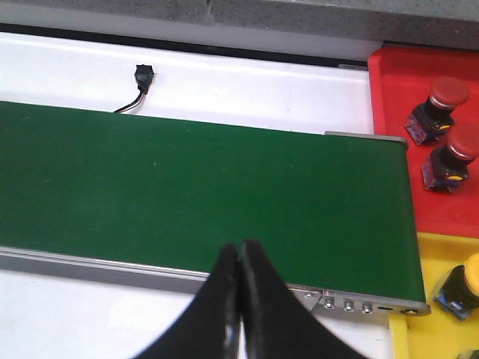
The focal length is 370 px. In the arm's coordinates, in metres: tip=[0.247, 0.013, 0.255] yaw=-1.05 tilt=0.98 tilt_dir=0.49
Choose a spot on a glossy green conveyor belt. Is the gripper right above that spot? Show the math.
Glossy green conveyor belt: pixel (99, 185)
Going straight down, the gripper lands: below the picture
Offset right in the picture ≈ -0.121 m
Offset up in the picture ≈ 0.139 m
Picture right, in the arm's axes = (cos(yaw), sin(yaw)) = (cos(-1.05), sin(-1.05)) = (0.498, -0.867)
Picture up, in the arm's axes = (-sin(yaw), cos(yaw)) = (0.867, 0.498)
Move = offset right × picture right + offset up × picture up = -0.121 × (0.498, -0.867) + 0.139 × (0.867, 0.498) = (0.060, 0.174) m
New position = tip + move = (0.247, 0.013) + (0.060, 0.174) = (0.307, 0.187) m
Distance to move = √(0.060² + 0.174²) = 0.184 m
Lined up (within 0.02 m)? 0.184 ≥ 0.02, so no
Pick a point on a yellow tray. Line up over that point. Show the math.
Yellow tray: pixel (436, 336)
Going straight down, the gripper lands: below the picture
Offset right in the picture ≈ 0.175 m
Offset up in the picture ≈ 0.028 m
Picture right, in the arm's axes = (cos(yaw), sin(yaw)) = (cos(-1.05), sin(-1.05)) = (0.498, -0.867)
Picture up, in the arm's axes = (-sin(yaw), cos(yaw)) = (0.867, 0.498)
Move = offset right × picture right + offset up × picture up = 0.175 × (0.498, -0.867) + 0.028 × (0.867, 0.498) = (0.111, -0.138) m
New position = tip + move = (0.247, 0.013) + (0.111, -0.138) = (0.358, -0.125) m
Distance to move = √(0.111² + (-0.138)²) = 0.177 m
Already lined up (within 0.02 m)? 0.177 ≥ 0.02, so no
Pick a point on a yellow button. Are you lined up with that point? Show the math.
Yellow button: pixel (471, 265)
Going straight down, the gripper lands: below the picture
Offset right in the picture ≈ 0.180 m
Offset up in the picture ≈ 0.064 m
Picture right, in the arm's axes = (cos(yaw), sin(yaw)) = (cos(-1.05), sin(-1.05)) = (0.498, -0.867)
Picture up, in the arm's axes = (-sin(yaw), cos(yaw)) = (0.867, 0.498)
Move = offset right × picture right + offset up × picture up = 0.180 × (0.498, -0.867) + 0.064 × (0.867, 0.498) = (0.145, -0.124) m
New position = tip + move = (0.247, 0.013) + (0.145, -0.124) = (0.392, -0.111) m
Distance to move = √(0.145² + (-0.124)²) = 0.191 m
Lined up (within 0.02 m)? 0.191 ≥ 0.02, so no
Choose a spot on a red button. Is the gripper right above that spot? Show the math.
Red button: pixel (450, 91)
Going straight down, the gripper lands: below the picture
Offset right in the picture ≈ 0.215 m
Offset up in the picture ≈ 0.238 m
Picture right, in the arm's axes = (cos(yaw), sin(yaw)) = (cos(-1.05), sin(-1.05)) = (0.498, -0.867)
Picture up, in the arm's axes = (-sin(yaw), cos(yaw)) = (0.867, 0.498)
Move = offset right × picture right + offset up × picture up = 0.215 × (0.498, -0.867) + 0.238 × (0.867, 0.498) = (0.313, -0.068) m
New position = tip + move = (0.247, 0.013) + (0.313, -0.068) = (0.560, -0.055) m
Distance to move = √(0.313² + (-0.068)²) = 0.320 m
Lined up (within 0.02 m)? 0.320 ≥ 0.02, so no
